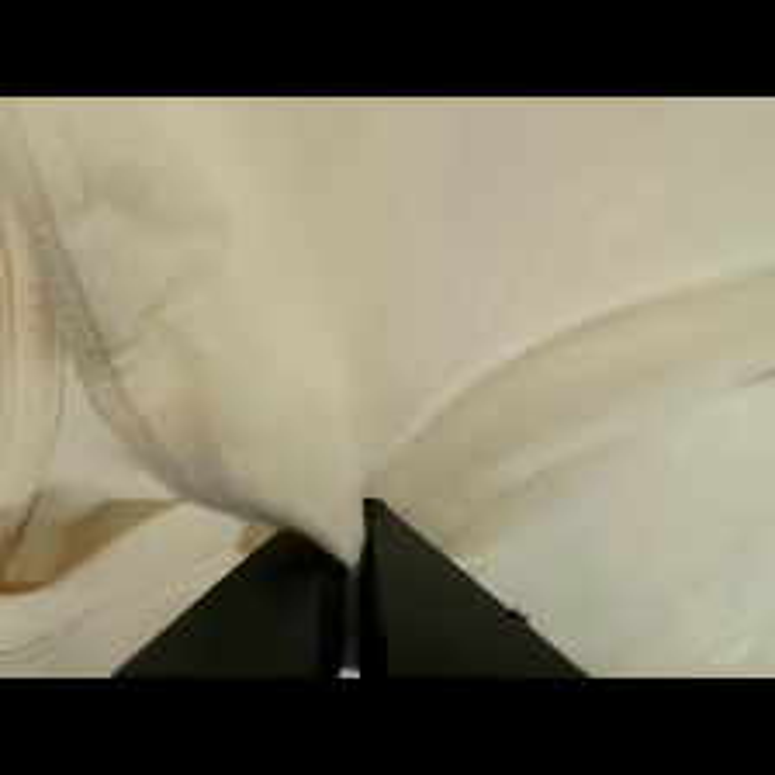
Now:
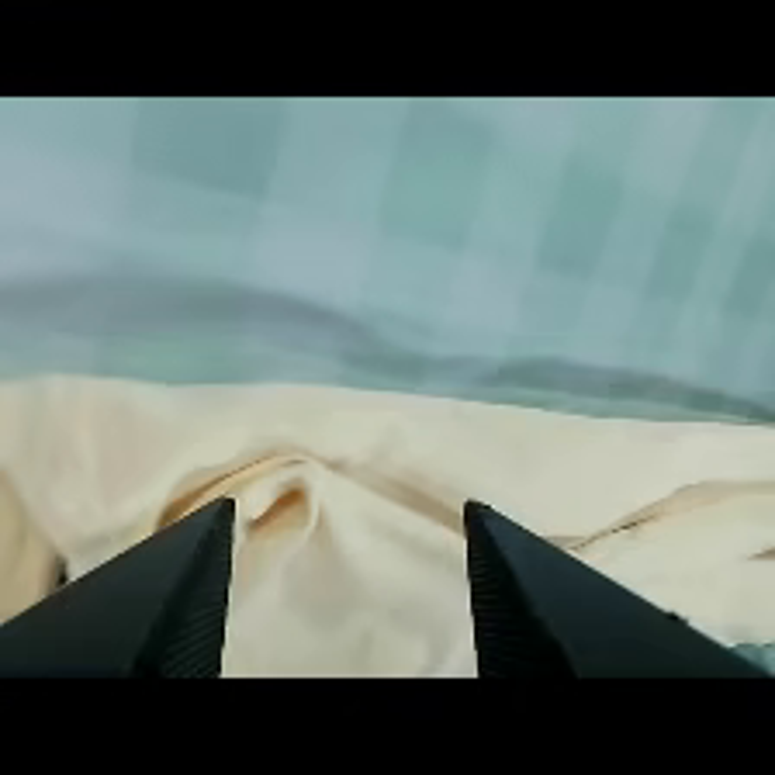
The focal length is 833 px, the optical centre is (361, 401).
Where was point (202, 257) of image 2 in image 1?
out of view
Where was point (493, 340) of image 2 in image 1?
out of view
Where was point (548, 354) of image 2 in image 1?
out of view
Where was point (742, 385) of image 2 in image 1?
out of view
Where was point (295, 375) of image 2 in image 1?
out of view
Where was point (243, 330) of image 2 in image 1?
out of view
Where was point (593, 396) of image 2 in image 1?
out of view
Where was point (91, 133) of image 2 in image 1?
out of view
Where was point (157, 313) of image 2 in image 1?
out of view
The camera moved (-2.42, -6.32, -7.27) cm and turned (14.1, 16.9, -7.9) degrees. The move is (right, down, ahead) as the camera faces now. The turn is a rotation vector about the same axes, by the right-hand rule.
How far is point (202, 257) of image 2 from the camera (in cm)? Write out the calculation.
Match in image 1: out of view, so can't triangulate
Estimated depth ≈ 23.0 cm
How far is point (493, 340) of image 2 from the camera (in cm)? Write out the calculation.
Match in image 1: out of view, so can't triangulate
Estimated depth ≈ 32.0 cm
